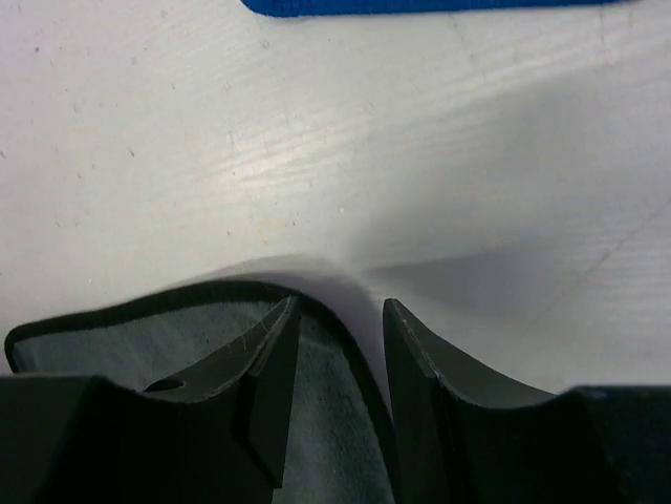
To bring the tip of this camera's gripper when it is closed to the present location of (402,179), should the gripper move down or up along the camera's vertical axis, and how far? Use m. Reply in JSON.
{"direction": "up", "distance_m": 0.046}

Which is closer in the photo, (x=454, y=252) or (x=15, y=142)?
(x=454, y=252)

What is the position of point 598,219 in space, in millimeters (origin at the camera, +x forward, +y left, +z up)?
(127, -79, 12)

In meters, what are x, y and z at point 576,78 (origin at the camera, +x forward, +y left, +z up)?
(0.118, -0.067, 0.052)

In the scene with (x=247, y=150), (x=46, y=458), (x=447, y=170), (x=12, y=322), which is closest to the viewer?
(x=46, y=458)

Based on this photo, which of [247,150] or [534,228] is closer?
[534,228]

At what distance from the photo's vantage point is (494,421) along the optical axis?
1.68 inches

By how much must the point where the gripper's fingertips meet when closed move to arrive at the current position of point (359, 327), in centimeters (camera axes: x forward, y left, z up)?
(2.3, -0.8, -1.1)

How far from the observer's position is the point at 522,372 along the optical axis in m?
0.150

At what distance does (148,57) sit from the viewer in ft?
0.580

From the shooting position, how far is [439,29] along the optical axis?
12.9 cm

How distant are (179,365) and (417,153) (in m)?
0.173

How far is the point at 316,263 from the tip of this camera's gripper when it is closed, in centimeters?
3.0

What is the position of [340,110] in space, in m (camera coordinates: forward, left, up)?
(0.150, 0.001, 0.054)

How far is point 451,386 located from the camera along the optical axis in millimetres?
73

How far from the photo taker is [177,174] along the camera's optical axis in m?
0.189

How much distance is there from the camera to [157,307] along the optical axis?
0.221 metres

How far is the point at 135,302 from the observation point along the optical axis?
22.8 centimetres

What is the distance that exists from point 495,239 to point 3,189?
28.2 cm

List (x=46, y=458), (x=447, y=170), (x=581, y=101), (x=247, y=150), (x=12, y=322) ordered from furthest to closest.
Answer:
1. (x=12, y=322)
2. (x=247, y=150)
3. (x=447, y=170)
4. (x=581, y=101)
5. (x=46, y=458)

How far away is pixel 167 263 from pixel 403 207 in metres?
0.127

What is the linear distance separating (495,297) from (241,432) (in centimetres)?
10.6

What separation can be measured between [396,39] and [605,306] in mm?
111

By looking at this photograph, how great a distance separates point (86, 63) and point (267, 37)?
0.333ft

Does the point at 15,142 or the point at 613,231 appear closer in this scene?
the point at 613,231

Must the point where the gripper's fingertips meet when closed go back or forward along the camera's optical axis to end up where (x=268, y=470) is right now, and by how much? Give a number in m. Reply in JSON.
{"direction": "back", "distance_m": 0.056}

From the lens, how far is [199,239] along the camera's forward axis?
195 millimetres
